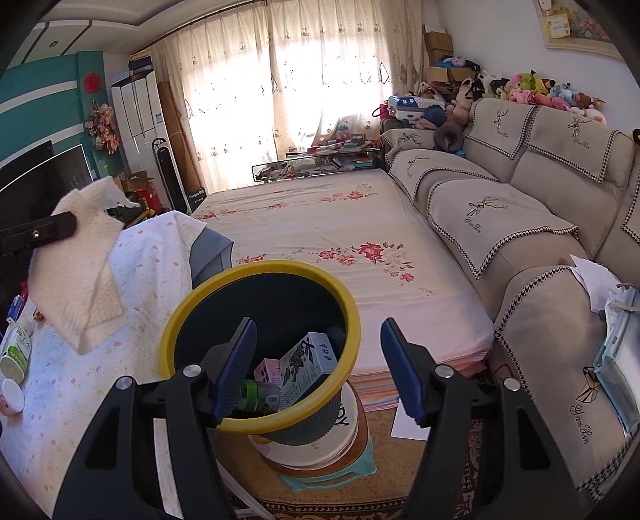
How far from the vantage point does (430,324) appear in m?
0.749

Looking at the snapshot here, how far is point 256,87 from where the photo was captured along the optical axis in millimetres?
2080

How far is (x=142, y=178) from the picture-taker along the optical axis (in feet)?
6.035

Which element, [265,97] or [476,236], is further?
[265,97]

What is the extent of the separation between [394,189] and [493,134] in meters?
0.881

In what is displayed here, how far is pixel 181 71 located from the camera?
182.1 cm

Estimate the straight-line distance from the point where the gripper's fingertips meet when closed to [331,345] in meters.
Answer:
0.221

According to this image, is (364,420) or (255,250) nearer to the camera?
(364,420)

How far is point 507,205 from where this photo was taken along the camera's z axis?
74.7 centimetres

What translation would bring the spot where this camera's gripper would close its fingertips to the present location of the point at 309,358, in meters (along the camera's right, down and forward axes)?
(-0.012, 0.096, 0.189)

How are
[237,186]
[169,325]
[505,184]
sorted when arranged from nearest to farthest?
1. [169,325]
2. [505,184]
3. [237,186]

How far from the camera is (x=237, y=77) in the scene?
6.503 ft

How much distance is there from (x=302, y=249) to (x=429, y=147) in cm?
129.6

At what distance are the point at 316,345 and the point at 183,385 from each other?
0.273 meters

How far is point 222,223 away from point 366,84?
2.026 m

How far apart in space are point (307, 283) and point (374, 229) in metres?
1.051

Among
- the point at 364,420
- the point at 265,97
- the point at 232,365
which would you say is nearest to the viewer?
the point at 232,365

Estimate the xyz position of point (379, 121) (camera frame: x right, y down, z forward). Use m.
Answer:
(0.655, -1.485, 2.257)

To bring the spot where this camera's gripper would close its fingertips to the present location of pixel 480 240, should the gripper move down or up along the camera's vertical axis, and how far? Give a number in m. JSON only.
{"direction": "up", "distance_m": 0.111}

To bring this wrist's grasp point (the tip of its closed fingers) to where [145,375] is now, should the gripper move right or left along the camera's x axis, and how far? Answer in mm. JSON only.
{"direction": "left", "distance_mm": 178}

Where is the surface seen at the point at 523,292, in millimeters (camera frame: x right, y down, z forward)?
(565, 85, 496)

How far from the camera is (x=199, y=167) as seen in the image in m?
2.496

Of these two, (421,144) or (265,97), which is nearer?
(421,144)

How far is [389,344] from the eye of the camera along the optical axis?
10.3cm

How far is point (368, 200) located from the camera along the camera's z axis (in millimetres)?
1635

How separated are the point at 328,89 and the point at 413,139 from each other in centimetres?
115.5

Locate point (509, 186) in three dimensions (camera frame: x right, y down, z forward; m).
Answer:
(1.012, -0.396, 0.954)
